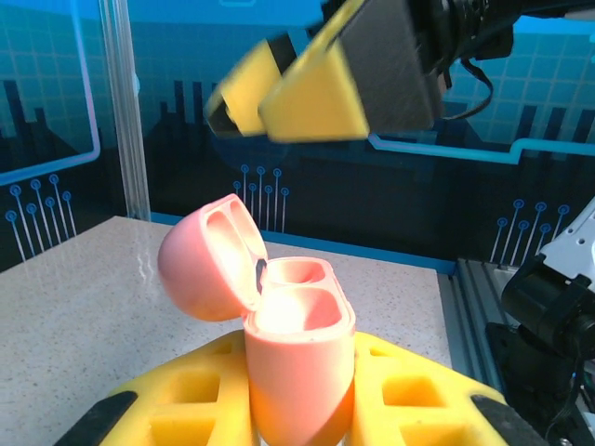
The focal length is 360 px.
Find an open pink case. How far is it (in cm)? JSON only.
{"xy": [297, 362], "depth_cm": 6.0}
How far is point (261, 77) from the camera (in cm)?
21.7
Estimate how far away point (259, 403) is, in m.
0.065
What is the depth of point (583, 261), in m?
0.344
